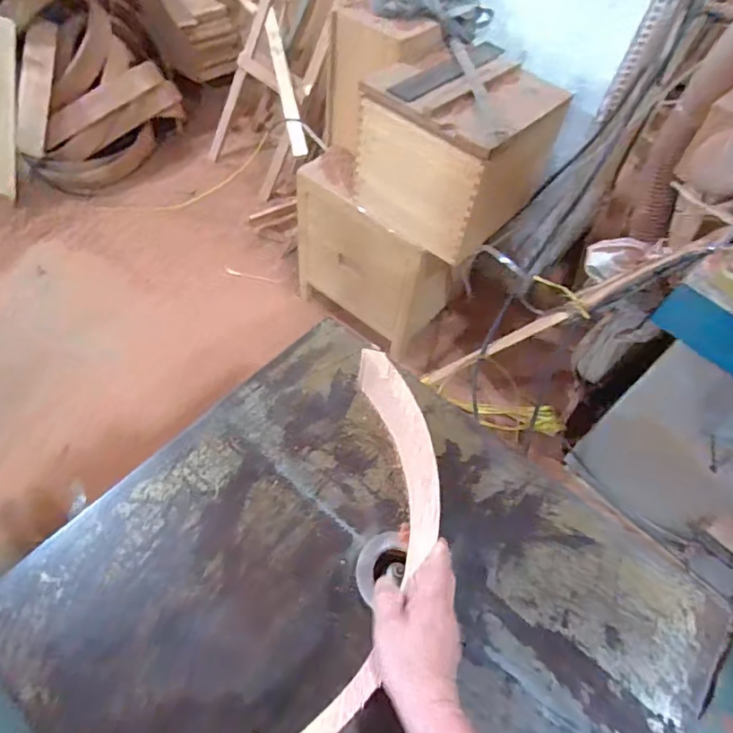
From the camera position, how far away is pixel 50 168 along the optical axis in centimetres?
204.3

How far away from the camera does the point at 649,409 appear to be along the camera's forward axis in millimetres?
1190

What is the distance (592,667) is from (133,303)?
1775 millimetres

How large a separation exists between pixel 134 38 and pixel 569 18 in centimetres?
189.5

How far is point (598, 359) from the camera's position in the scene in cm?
134.5

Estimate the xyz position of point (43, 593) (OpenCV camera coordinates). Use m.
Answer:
(-0.346, 0.243, 0.539)

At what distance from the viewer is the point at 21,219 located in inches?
75.21

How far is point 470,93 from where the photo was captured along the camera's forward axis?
41.81 inches

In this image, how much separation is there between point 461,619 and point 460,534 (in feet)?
0.299

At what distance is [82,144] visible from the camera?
2017mm

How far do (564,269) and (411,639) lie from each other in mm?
1782

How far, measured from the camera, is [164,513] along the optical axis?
1.963ft

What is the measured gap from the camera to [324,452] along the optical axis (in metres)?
0.656

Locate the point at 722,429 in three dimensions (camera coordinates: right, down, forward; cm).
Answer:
(73.9, 13.1, 104.5)

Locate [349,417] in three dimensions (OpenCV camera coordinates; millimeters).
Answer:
(-24, 69, 690)

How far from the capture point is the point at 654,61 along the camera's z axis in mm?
1166

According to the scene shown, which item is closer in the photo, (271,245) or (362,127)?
(362,127)

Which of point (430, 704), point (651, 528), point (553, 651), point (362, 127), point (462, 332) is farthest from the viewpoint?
point (462, 332)

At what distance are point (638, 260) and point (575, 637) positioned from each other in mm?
770

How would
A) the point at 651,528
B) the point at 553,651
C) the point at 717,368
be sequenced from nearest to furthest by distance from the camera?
the point at 553,651
the point at 717,368
the point at 651,528

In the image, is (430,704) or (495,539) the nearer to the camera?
(430,704)

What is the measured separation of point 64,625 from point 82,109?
210.0 centimetres

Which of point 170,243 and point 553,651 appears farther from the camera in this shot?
point 170,243
